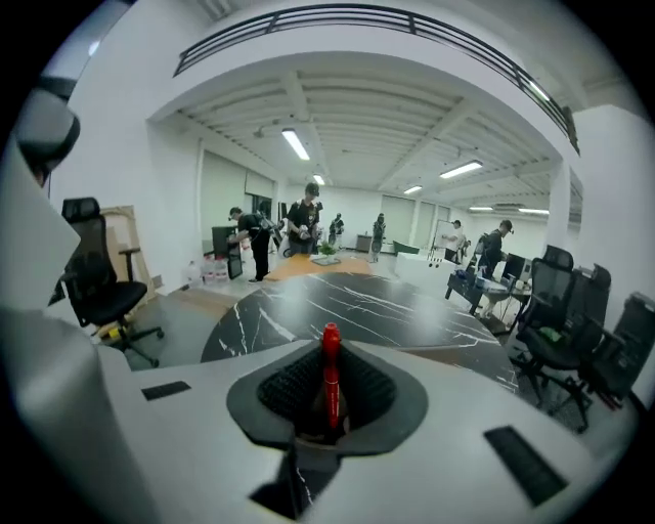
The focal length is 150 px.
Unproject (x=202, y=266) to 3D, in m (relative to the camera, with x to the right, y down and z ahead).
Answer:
(-2.643, 0.079, 2.678)

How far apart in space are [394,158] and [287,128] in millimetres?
2697

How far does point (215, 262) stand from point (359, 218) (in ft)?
16.667

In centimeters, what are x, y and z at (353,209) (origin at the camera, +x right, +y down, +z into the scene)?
(94.0, -212.0, 591.2)

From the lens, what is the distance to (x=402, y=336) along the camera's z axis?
37.3cm

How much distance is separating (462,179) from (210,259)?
686.1 cm

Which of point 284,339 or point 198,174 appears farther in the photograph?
point 198,174

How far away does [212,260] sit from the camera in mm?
2772

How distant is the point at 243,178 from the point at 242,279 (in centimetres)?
311.2

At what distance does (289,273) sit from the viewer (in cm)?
148.9

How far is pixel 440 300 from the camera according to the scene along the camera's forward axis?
0.559m

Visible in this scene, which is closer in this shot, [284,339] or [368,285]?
[284,339]

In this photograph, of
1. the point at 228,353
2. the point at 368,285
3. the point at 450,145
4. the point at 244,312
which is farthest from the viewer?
the point at 450,145

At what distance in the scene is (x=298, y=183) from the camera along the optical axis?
576.5 cm

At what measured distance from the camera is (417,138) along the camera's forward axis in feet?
7.351

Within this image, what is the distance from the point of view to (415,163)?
3305mm

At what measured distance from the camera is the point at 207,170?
262.4cm

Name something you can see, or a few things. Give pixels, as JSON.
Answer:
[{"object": "office chair", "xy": [103, 287]}]
